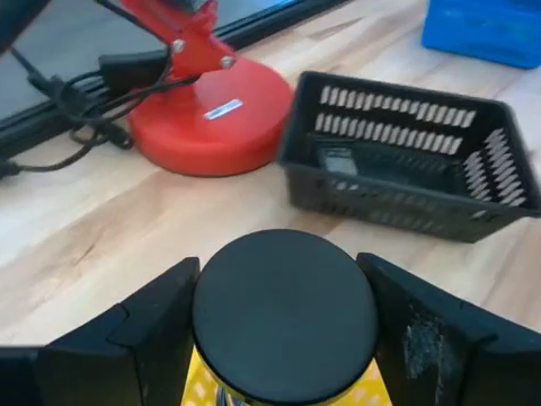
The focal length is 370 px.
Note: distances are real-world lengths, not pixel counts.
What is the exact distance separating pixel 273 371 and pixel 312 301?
0.019 metres

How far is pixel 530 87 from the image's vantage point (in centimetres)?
40.4

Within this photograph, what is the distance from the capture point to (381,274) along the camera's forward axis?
9.1 cm

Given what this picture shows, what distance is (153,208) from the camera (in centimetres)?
25.9

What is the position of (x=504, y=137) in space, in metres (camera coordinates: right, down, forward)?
(0.164, -0.046, 0.265)

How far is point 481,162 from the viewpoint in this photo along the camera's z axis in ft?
0.921

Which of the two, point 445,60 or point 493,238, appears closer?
point 493,238

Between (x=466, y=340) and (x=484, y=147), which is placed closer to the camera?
(x=466, y=340)

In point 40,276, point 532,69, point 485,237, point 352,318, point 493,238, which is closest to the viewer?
point 352,318

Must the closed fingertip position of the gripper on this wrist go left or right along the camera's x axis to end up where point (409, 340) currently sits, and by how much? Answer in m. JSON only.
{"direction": "right", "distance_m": 0.026}

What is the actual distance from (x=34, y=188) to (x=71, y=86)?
0.290ft

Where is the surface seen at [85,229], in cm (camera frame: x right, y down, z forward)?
(-12.8, 1.8, 24.3)

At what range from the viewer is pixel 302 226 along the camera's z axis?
0.259m

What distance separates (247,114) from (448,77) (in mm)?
248

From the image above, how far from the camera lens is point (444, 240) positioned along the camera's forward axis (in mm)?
261

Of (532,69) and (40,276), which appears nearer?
(40,276)

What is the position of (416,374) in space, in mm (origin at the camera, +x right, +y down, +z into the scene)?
(30, 35, 76)

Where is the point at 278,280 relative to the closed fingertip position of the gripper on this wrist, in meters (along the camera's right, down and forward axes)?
(-0.001, -0.001, -0.017)

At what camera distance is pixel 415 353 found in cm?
7.7

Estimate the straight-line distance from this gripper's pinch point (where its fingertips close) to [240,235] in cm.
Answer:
14.3

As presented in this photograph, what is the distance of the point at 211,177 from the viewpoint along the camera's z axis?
11.15 inches

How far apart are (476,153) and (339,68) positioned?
0.179 m

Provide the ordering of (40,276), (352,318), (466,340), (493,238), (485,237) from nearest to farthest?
1. (466,340)
2. (352,318)
3. (40,276)
4. (485,237)
5. (493,238)

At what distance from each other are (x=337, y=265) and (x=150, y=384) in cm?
5.3

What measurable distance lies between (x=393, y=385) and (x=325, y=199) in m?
0.164

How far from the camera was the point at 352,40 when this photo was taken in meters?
0.452

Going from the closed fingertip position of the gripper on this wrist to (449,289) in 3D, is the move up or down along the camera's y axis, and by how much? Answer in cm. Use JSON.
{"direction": "down", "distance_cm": 3.4}
